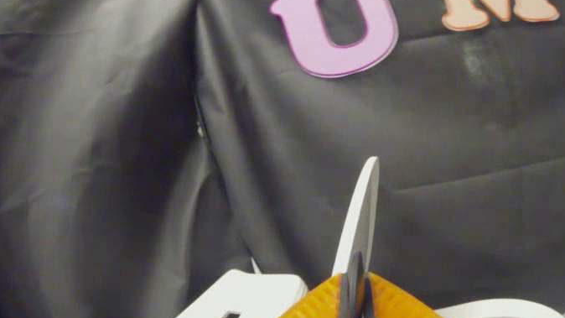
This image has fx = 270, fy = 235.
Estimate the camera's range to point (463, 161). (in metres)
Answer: In this image, the depth of point (463, 161) is roughly 0.452 metres.
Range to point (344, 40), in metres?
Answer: From where the picture was taken, point (344, 40) is about 0.554 metres away.
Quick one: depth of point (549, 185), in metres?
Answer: Point (549, 185) sits 0.365 metres from the camera.
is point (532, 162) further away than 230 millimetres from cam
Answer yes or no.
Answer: yes
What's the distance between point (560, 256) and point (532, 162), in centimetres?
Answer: The distance of point (560, 256) from point (532, 162) is about 32.4 centimetres.
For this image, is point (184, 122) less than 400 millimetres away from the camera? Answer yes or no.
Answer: no
